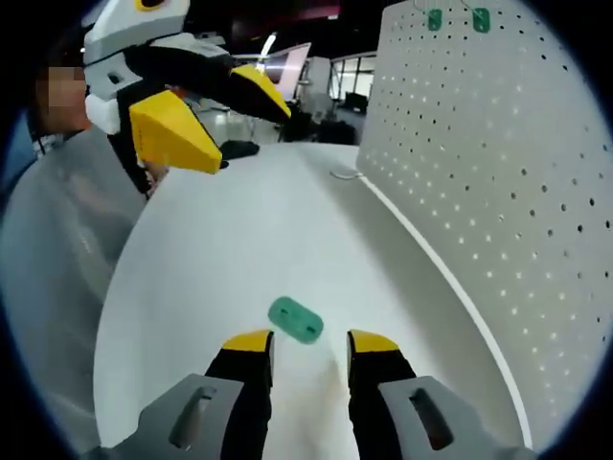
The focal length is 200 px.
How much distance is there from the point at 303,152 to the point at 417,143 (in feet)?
0.981

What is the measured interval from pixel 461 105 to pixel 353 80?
5.275 meters

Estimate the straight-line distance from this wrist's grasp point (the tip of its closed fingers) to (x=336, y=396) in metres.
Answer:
0.058

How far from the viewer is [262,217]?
9.84 inches

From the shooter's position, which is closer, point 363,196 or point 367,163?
point 363,196

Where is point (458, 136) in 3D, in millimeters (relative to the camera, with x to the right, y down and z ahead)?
(161, -110, 157)

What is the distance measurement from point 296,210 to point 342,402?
0.227 metres

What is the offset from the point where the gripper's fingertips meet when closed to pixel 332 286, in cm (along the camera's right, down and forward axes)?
(0.9, -1.0, 5.5)

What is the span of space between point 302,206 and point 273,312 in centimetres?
16.3

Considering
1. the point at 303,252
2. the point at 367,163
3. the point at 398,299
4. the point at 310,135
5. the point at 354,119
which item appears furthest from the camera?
the point at 310,135

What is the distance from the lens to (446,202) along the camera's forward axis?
0.194 m

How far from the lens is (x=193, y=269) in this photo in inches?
6.90

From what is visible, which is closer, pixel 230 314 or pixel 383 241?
pixel 230 314

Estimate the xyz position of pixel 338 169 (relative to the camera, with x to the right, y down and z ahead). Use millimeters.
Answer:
(59, -141, 401)

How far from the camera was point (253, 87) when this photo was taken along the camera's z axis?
0.085 meters

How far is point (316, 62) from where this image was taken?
12.013 feet

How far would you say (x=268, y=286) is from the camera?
0.573 ft

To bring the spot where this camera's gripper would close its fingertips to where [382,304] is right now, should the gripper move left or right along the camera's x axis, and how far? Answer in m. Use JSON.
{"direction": "right", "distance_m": 0.055}

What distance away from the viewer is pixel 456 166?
0.171 m

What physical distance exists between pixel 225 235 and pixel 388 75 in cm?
34.2

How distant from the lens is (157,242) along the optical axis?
7.57 inches

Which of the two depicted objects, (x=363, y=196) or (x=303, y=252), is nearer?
(x=303, y=252)

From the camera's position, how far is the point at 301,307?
0.155 meters

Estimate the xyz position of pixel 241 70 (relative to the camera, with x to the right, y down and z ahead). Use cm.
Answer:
(-3.8, -9.2, 7.9)

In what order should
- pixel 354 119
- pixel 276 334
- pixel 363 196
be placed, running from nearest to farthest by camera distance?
pixel 276 334 → pixel 363 196 → pixel 354 119

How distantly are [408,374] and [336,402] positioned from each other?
7.5cm

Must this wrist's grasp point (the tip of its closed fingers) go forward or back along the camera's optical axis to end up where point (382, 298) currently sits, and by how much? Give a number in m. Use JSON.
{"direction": "forward", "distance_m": 0.048}
